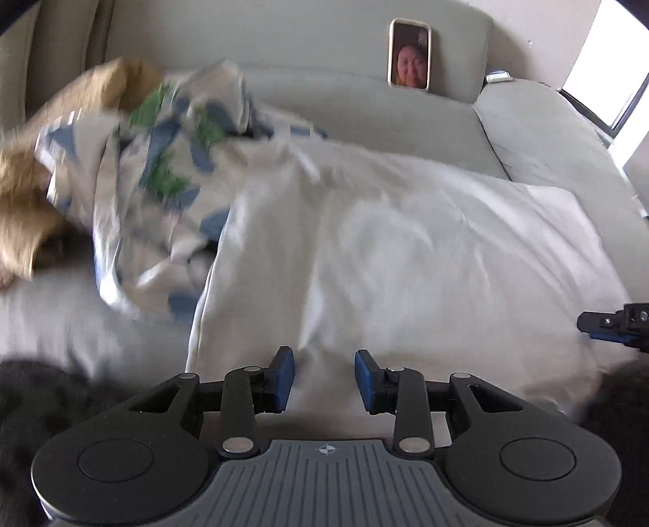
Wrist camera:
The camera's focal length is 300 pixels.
Input: Tell me the distance from the camera to point (118,99). Give it in centimeters. Format: JSON
Output: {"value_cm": 21.6}
Input: From where this photo was taken, how far away is point (574,213) (centimeters)? Format: JSON
Output: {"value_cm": 31.8}
Input: Estimate the distance from the camera to point (565,255). Give it in centimeters. Format: JSON
Output: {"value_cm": 28.7}
